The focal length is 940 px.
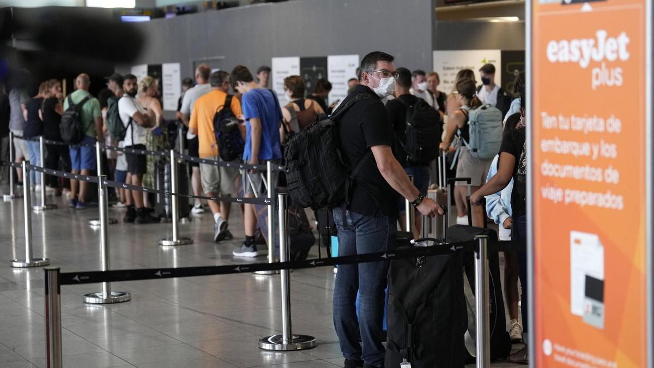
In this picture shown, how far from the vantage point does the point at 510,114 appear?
5980 mm

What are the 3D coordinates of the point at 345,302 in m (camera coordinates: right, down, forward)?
(0.10, 0.66, 5.30)

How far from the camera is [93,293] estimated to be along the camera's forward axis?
7637 millimetres

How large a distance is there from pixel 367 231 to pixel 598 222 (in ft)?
8.22

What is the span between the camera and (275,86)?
55.8 feet

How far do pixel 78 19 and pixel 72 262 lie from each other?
14.8m

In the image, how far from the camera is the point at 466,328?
16.0ft

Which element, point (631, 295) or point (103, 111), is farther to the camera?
point (103, 111)

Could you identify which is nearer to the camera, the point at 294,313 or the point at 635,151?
the point at 635,151

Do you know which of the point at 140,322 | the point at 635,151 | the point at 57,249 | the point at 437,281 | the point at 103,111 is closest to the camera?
the point at 635,151

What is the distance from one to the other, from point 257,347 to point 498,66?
9.46 metres

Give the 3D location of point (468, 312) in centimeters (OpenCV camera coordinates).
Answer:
(76, 69, 507)

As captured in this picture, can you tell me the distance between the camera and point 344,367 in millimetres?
5398

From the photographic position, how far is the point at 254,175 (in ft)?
30.6

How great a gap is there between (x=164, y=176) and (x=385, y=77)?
705cm

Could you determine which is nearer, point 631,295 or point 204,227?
point 631,295

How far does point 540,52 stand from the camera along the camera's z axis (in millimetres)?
2762

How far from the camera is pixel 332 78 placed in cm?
1560

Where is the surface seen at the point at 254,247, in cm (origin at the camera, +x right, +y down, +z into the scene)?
(-72, 64, 940)

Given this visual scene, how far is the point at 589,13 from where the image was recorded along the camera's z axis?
258cm

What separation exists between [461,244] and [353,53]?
11045mm

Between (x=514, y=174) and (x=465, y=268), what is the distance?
0.66 meters

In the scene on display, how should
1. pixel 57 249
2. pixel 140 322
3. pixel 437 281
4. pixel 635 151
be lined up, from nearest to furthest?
pixel 635 151 < pixel 437 281 < pixel 140 322 < pixel 57 249
